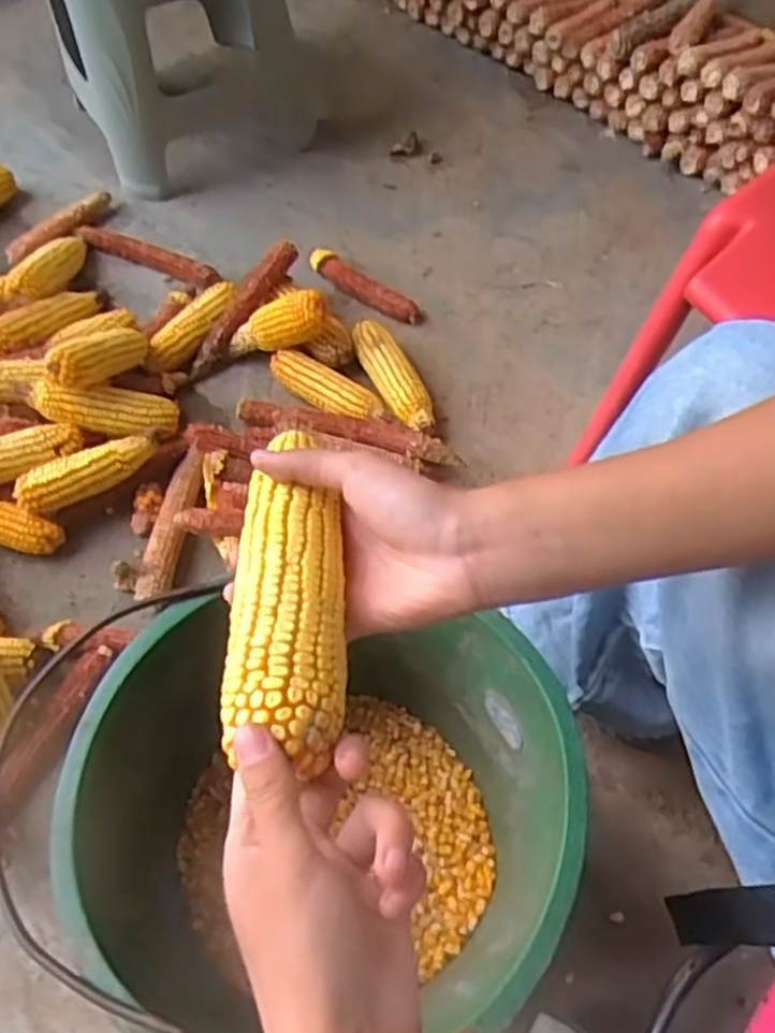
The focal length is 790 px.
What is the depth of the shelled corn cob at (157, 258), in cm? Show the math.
Edge pixels: (79, 227), (216, 283)
Real span ≈ 19.4 cm
Apparent span = √((216 - 79)² + (283 - 227)²) = 148 px
Depth = focal length · real span / apparent span = 790 · 19.4 / 148 = 103.6 cm
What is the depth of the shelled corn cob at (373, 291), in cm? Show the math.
Edge pixels: (309, 254), (420, 323)
Real span ≈ 16.7 cm
Apparent span = √((420 - 309)² + (323 - 254)²) = 131 px
Depth = focal length · real span / apparent span = 790 · 16.7 / 131 = 100.7 cm
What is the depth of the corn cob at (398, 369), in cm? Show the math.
Edge pixels: (360, 320), (429, 431)
Real span ≈ 15.2 cm
Apparent span = √((429 - 360)² + (431 - 320)²) = 131 px
Depth = focal length · real span / apparent span = 790 · 15.2 / 131 = 91.7 cm
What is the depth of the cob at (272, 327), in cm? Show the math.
Edge pixels: (230, 341), (327, 308)
Real span ≈ 12.0 cm
Apparent span = √((327 - 230)² + (341 - 308)²) = 102 px
Depth = focal length · real span / apparent span = 790 · 12.0 / 102 = 92.9 cm
